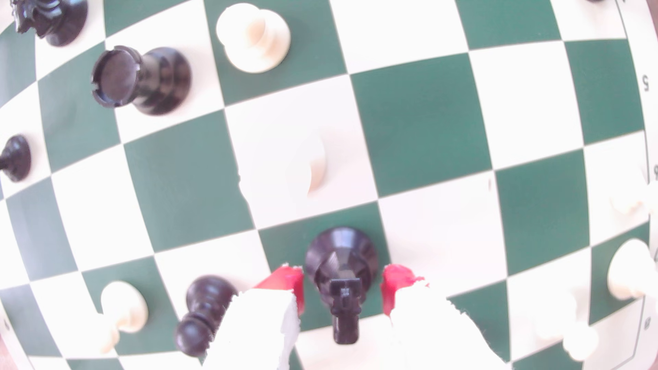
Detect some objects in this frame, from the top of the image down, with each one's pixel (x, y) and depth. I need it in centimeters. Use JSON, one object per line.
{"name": "white chess pawn", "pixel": [254, 40], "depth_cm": 9.1}
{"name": "black chess pawn", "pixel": [157, 82], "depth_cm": 9.8}
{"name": "green white chessboard", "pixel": [475, 143], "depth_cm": 12.2}
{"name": "black chess pawn", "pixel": [15, 158], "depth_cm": 10.7}
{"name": "white chess piece", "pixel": [291, 164], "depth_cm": 12.0}
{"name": "white chess pawn", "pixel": [631, 192], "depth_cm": 11.8}
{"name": "black chess pawn", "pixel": [342, 263], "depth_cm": 10.4}
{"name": "white chess pawn", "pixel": [632, 273], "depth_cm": 12.0}
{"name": "black chess pawn", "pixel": [208, 297], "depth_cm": 11.9}
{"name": "white chess piece", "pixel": [124, 309], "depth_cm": 11.9}
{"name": "white chess pawn", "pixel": [556, 319], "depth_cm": 12.3}

